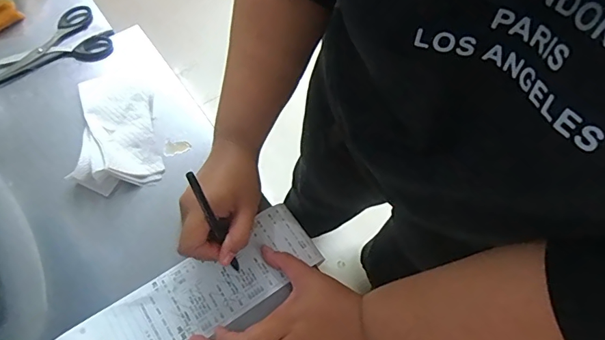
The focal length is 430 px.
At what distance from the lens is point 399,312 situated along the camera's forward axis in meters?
0.370

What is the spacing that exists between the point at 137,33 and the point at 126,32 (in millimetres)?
15

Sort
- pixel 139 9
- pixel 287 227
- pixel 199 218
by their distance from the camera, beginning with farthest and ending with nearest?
pixel 139 9 > pixel 287 227 > pixel 199 218

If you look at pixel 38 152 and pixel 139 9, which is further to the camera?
pixel 139 9

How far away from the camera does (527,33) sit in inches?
8.78

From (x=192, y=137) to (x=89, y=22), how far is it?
0.722ft

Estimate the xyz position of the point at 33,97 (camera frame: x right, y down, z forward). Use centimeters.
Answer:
(-32.3, -8.6, 48.9)

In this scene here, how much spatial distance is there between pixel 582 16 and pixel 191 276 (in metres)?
0.384

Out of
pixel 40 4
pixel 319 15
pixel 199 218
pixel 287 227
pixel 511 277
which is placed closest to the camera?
pixel 511 277

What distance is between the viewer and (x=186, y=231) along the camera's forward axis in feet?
1.306

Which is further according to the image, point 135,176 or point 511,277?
point 135,176

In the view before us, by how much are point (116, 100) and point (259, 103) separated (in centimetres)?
18.6

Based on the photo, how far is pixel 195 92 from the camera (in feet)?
4.725

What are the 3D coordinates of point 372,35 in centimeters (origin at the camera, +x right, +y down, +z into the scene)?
(4.5, -8.9, 28.9)

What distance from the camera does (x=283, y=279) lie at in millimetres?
457

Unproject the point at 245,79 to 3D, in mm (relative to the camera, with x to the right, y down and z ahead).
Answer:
(-58, -91, 431)

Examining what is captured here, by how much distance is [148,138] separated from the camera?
0.493 meters

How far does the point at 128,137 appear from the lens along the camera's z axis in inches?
19.19

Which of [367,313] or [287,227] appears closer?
[367,313]

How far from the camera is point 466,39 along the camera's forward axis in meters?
0.242

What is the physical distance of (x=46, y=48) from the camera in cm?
51.6

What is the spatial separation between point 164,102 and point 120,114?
5.3 centimetres

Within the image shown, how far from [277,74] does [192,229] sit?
17.5 centimetres
